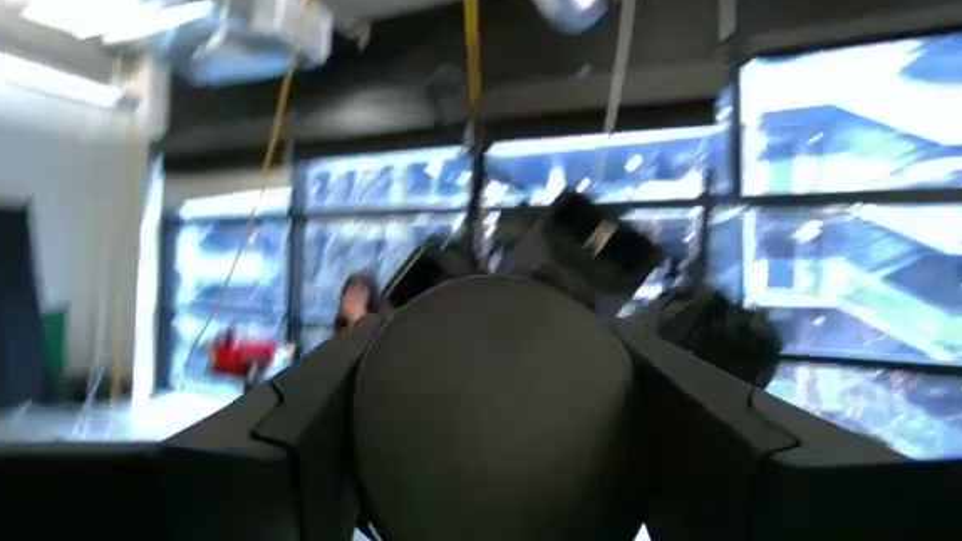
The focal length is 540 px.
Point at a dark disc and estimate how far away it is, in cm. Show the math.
Position in the image: (495, 431)
Endpoints: (354, 408), (629, 408)
Span in pixels = 629 − 354 = 275 px
Physical span ≈ 4.2 cm
Depth = focal length × physical span ÷ span in pixels = 540 × 4.2 ÷ 275 = 8.2 cm
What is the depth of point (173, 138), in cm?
455.7
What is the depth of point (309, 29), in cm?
346.1
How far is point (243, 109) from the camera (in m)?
4.237
